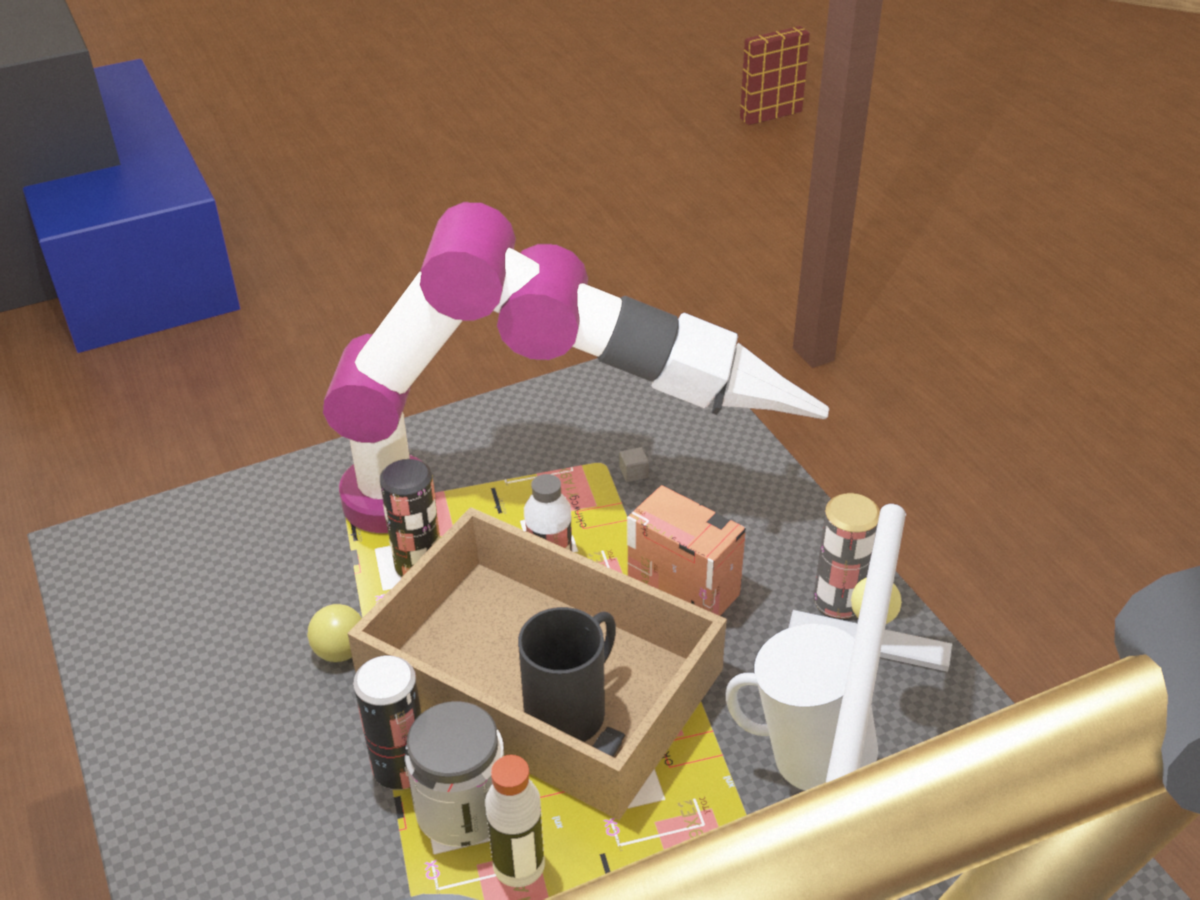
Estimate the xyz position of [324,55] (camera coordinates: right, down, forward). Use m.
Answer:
(-0.806, -1.154, 3.879)

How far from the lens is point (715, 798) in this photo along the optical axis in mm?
1204

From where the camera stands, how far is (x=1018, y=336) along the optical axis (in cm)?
282.3

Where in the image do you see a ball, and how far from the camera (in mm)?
(332, 632), 1292 mm

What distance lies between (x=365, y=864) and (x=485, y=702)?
17.3cm

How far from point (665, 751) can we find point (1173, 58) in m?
3.32

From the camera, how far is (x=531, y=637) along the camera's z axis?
123.3cm

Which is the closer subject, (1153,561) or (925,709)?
(925,709)

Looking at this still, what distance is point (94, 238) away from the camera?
2.67 meters

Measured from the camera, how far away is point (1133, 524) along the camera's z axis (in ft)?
7.87

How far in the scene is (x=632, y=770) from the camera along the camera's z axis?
1.17m

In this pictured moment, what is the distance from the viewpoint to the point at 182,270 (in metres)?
2.81

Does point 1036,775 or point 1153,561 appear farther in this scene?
point 1153,561

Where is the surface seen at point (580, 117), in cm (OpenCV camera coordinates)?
(-5.3, -89.7, 357.6)

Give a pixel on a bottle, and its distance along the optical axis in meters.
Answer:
[514, 823], 1.076 meters

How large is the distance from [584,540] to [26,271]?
1.96 meters

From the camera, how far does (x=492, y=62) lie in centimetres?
383.2

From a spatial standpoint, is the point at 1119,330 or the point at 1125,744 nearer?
the point at 1125,744

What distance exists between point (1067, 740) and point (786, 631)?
509mm
